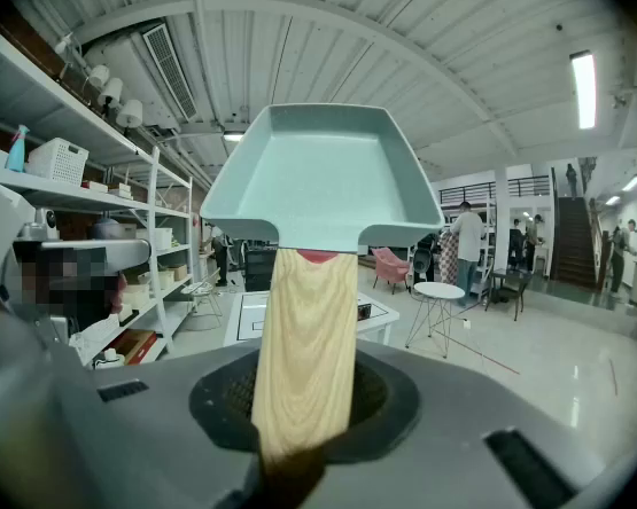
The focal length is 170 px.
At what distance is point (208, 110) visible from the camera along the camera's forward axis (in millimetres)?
1728

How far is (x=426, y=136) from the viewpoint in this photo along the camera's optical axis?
2403 millimetres

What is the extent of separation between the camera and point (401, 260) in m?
3.466

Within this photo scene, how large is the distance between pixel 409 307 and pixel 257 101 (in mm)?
3772

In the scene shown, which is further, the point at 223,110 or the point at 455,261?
the point at 455,261

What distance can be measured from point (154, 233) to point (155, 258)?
238 millimetres

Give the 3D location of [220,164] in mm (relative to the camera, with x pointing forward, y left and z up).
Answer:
(3731, 2457, 2304)

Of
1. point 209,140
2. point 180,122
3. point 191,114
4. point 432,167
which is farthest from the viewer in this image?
point 432,167

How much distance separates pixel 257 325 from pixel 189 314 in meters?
2.268

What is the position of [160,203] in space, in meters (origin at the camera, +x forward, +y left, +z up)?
(1.408, 1.695, 0.550)

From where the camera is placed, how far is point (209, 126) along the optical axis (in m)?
1.990

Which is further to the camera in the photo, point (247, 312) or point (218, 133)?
point (218, 133)

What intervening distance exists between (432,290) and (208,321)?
2748 mm

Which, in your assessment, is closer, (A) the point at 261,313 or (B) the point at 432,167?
(A) the point at 261,313

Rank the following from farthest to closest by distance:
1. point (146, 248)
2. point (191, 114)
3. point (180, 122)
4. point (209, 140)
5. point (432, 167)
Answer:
1. point (432, 167)
2. point (209, 140)
3. point (180, 122)
4. point (191, 114)
5. point (146, 248)

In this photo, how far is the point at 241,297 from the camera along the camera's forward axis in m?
0.991

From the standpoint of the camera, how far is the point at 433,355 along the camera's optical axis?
148.1 cm

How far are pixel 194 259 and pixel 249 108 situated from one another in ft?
8.097

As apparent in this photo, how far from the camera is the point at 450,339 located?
1707 millimetres

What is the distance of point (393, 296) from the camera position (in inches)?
124.43

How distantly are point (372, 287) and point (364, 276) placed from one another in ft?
2.895

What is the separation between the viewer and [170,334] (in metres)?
1.390

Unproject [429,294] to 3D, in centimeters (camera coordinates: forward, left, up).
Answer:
(145.0, -102.7, -36.4)
